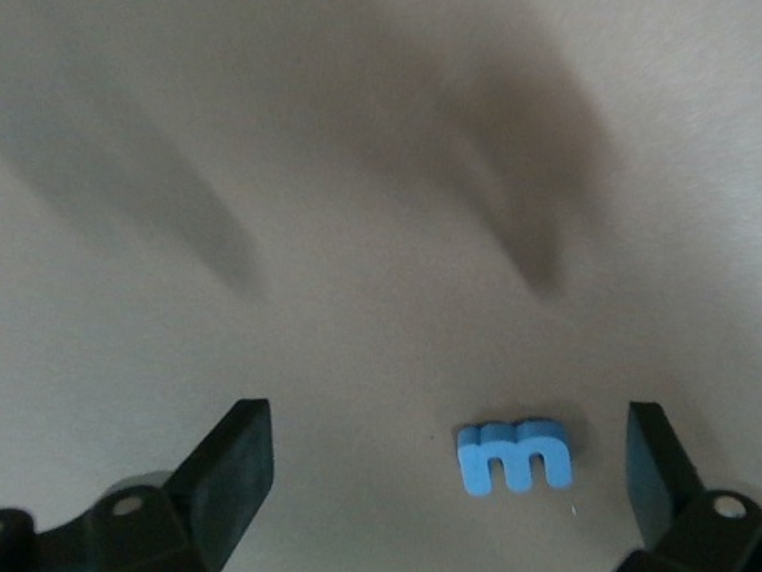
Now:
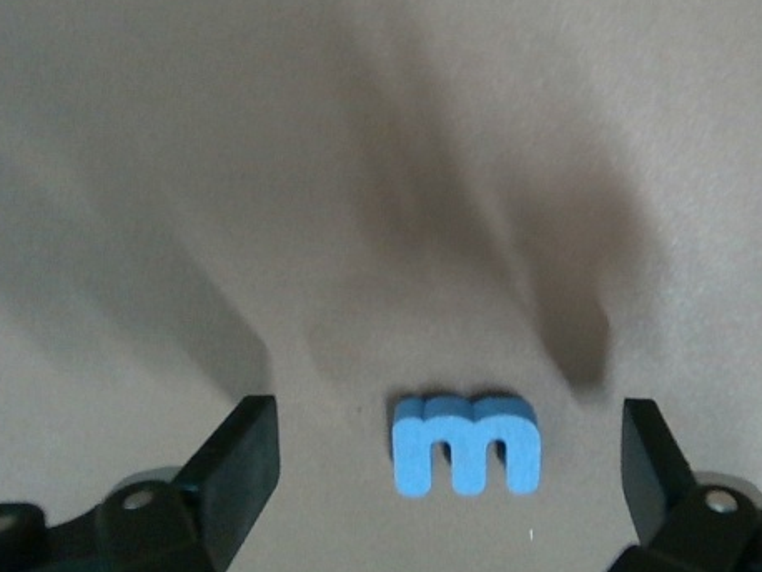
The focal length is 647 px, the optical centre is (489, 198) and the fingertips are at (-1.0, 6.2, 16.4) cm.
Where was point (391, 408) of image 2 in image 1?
[455, 435]
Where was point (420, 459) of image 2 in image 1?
[480, 471]
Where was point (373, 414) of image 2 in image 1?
[443, 441]
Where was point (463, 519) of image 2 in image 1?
[520, 505]
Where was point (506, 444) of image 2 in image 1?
[543, 456]
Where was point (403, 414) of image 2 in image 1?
[464, 440]
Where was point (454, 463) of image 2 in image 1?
[506, 471]
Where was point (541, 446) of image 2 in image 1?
[570, 454]
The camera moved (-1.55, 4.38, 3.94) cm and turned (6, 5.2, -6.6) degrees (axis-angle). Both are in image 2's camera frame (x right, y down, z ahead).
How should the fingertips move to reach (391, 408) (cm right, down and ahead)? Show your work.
In image 1: (455, 435)
Lens distortion: small
With the camera's turn undone = (455, 435) rotated by (-6, -5.2, 6.6) degrees = (360, 509)
Disparity in y = 509 - 408 = 101 px
Pixels from centre = 509 - 198 = 311 px
Depth = (focal length * move down - pixels from centre * move ahead) / disparity = (647 * 4.38 - 311 * 3.94) / 101 = (2833.86 - 1225.34) / 101 = 1608.52 / 101 = 15.9 cm
Right of the camera = (x - centre x) * depth / focal length = (391 - 489) * 15.9 / 647 = -2.4 cm
Down from the camera = (y - centre y) * depth / focal length = (408 - 198) * 15.9 / 647 = 5.2 cm
From the fingertips = (right, down, depth) - fingertips = (-2.4, 5.2, 15.9) - (-1.0, 6.2, 16.4) = (-1.4, -1.0, -0.5) cm
Between the fingers? maybe
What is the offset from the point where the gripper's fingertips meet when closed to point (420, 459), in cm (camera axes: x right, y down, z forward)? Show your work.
In image 1: (480, 471)
Lens distortion: small
With the camera's turn undone = (480, 471) rotated by (-6, -5.2, 6.6) degrees = (382, 551)
Disparity in y = 551 - 459 = 92 px
Pixels from centre = 551 - 198 = 353 px
Depth = (focal length * move down - pixels from centre * move ahead) / disparity = (647 * 4.38 - 353 * 3.94) / 92 = (2833.86 - 1390.82) / 92 = 1443.04 / 92 = 15.7 cm
Right of the camera = (x - centre x) * depth / focal length = (420 - 489) * 15.7 / 647 = -1.7 cm
Down from the camera = (y - centre y) * depth / focal length = (459 - 198) * 15.7 / 647 = 6.3 cm
From the fingertips = (right, down, depth) - fingertips = (-1.7, 6.3, 15.7) - (-1.0, 6.2, 16.4) = (-0.7, 0.1, -0.7) cm
Between the fingers? yes
